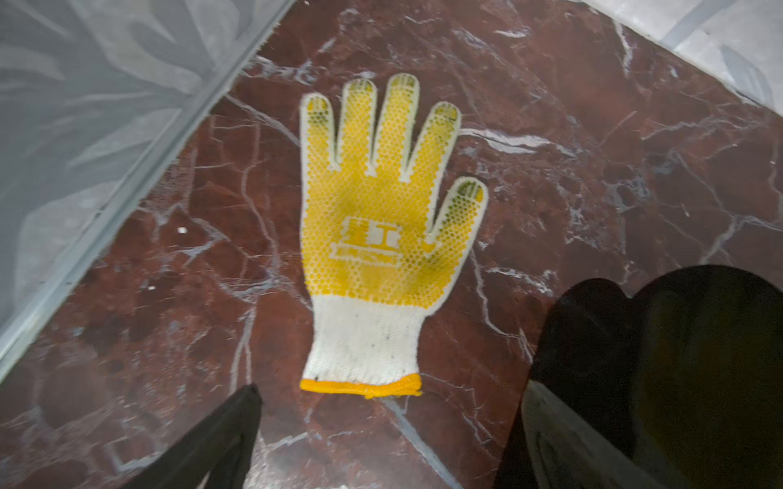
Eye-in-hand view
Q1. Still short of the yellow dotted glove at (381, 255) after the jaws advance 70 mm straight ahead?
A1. yes

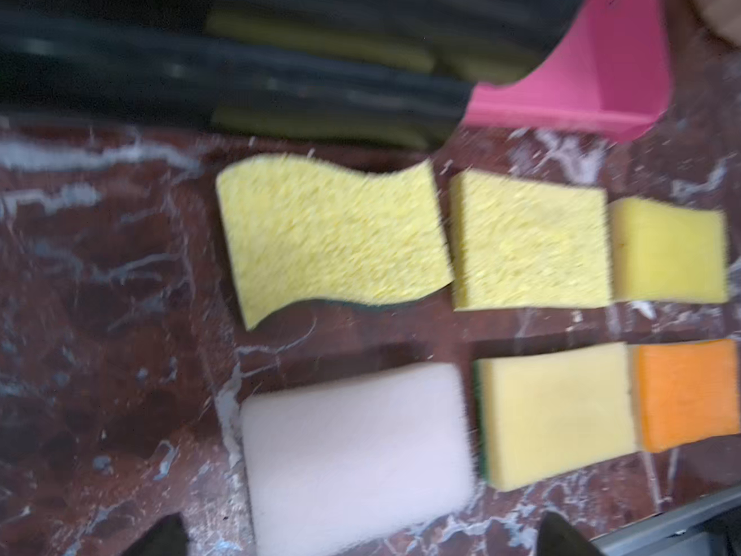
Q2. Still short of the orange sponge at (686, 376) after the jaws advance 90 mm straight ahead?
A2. yes

